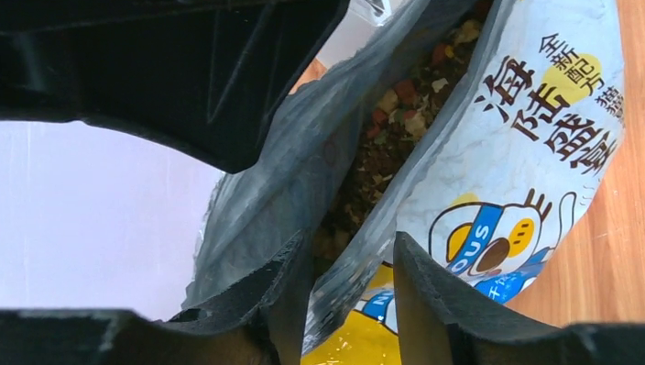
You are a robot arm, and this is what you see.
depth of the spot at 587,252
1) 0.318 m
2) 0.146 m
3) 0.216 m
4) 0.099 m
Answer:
1)
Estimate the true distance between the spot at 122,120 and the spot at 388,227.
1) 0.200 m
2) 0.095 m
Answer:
2)
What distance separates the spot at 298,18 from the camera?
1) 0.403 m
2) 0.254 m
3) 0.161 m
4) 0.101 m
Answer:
4)
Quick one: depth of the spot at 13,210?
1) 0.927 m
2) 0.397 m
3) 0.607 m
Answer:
2)
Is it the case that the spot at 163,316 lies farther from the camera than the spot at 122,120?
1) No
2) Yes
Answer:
2)
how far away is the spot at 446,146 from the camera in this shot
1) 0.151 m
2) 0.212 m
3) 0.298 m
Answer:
1)
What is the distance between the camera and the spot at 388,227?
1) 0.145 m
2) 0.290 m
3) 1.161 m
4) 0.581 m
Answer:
1)
